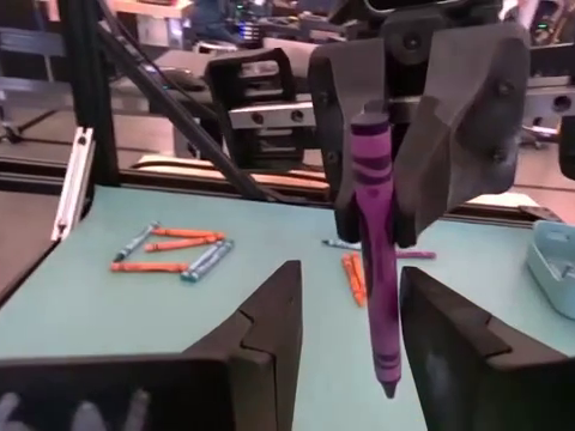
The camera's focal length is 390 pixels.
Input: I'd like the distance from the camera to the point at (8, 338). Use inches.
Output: 14.1in from the camera.
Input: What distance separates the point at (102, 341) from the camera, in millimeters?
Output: That's 364mm.
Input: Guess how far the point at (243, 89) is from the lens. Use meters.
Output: It's 0.190m away.
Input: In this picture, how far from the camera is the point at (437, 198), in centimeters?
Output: 11.1cm or so.
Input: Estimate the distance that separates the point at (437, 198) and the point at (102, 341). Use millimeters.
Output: That's roughly 350mm.
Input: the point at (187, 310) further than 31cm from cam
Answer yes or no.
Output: Yes.
